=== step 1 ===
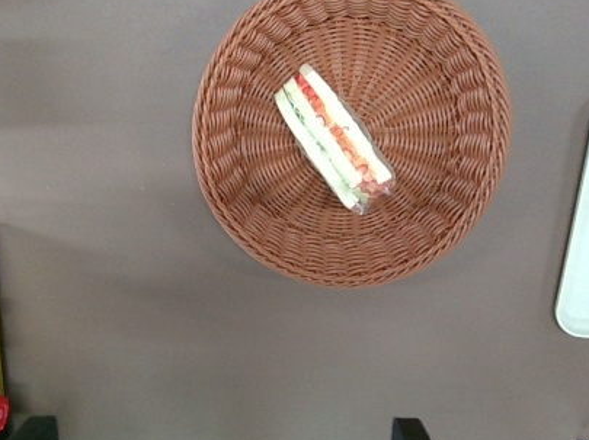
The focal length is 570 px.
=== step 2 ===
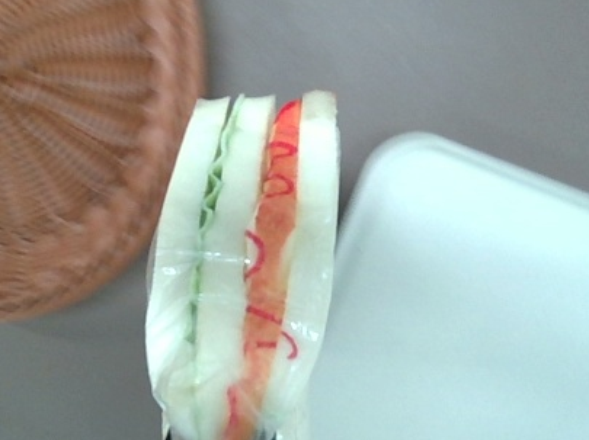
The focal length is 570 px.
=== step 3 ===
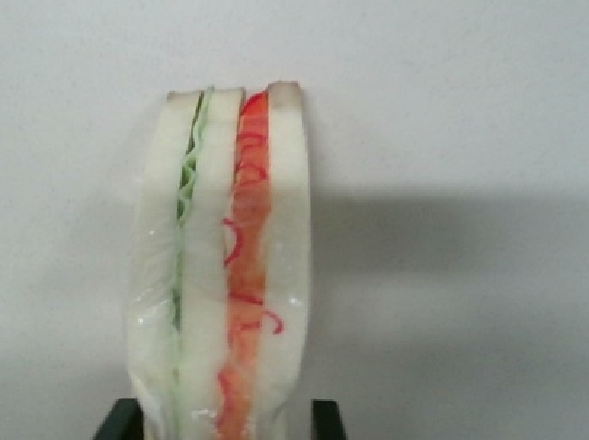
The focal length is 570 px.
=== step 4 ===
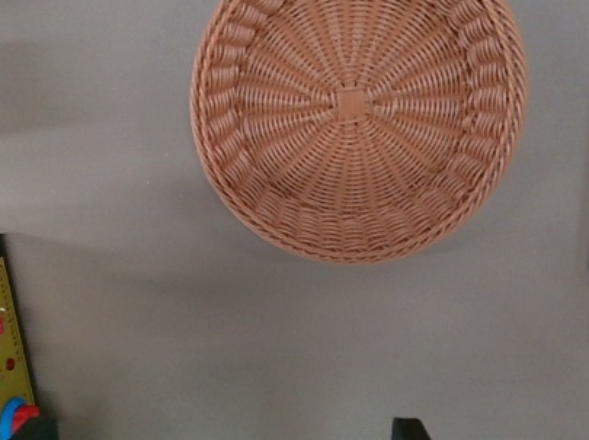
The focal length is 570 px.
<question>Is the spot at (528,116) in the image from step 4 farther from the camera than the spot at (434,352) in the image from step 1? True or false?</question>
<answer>False.</answer>
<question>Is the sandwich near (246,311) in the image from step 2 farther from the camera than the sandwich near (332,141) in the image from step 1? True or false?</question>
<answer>False.</answer>
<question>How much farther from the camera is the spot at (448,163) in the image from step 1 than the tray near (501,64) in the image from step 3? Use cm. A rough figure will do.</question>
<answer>38 centimetres.</answer>
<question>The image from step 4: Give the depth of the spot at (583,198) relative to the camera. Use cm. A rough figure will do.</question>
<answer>58 centimetres.</answer>
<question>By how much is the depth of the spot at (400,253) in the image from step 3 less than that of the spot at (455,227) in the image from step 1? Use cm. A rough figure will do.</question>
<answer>35 centimetres.</answer>
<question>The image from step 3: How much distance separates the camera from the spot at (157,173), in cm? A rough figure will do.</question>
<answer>16 centimetres.</answer>
